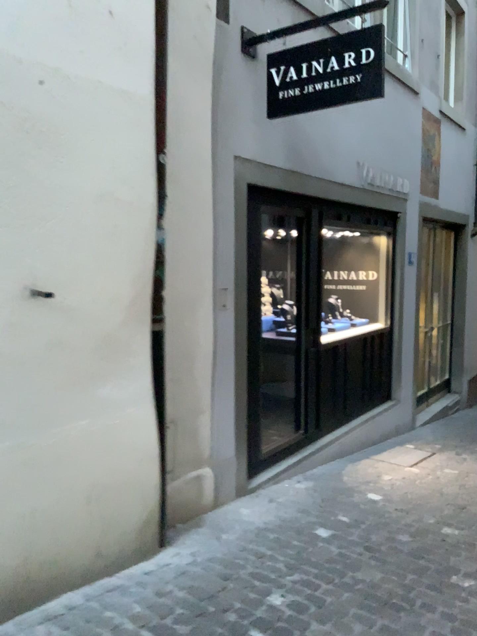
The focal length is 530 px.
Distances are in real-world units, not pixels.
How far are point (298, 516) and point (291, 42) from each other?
2939 mm

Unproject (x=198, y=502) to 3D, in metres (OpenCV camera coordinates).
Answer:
(-0.24, 1.17, 3.25)

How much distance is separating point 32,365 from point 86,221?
0.61 metres

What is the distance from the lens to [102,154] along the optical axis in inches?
85.8

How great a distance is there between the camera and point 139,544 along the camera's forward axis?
2.56m

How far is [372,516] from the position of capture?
11.3 ft

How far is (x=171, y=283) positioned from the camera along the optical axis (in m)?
2.90

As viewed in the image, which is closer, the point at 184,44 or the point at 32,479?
the point at 32,479

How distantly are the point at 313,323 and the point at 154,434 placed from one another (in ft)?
7.17

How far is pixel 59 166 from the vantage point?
6.62 feet

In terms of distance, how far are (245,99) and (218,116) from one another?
0.36m

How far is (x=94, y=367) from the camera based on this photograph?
2.25 meters

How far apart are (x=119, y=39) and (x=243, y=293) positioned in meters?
1.78

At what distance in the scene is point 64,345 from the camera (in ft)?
6.94

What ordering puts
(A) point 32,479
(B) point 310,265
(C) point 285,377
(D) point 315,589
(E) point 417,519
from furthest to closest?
(C) point 285,377 → (B) point 310,265 → (E) point 417,519 → (D) point 315,589 → (A) point 32,479

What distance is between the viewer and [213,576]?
2.49m

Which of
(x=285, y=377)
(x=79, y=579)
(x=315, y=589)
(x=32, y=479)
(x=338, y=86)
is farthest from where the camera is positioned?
(x=285, y=377)

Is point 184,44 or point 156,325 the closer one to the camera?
point 156,325

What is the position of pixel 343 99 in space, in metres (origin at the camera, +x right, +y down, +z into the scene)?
(0.61, -1.22, 3.07)

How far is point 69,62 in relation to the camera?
6.63 feet

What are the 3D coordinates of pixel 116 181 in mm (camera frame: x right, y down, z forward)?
(-512, -550, 2254)

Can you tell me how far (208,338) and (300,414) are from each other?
1582mm

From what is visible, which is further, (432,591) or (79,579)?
(432,591)
